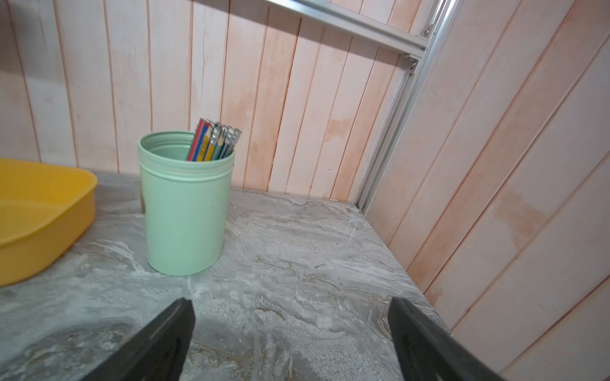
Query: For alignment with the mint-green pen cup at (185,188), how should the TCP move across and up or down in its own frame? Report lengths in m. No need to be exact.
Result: left by 0.13, then down by 0.02
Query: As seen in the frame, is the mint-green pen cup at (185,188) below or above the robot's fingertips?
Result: above
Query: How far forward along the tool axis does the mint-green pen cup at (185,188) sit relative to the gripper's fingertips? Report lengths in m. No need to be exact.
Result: 0.16
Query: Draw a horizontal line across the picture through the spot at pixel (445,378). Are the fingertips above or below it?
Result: above
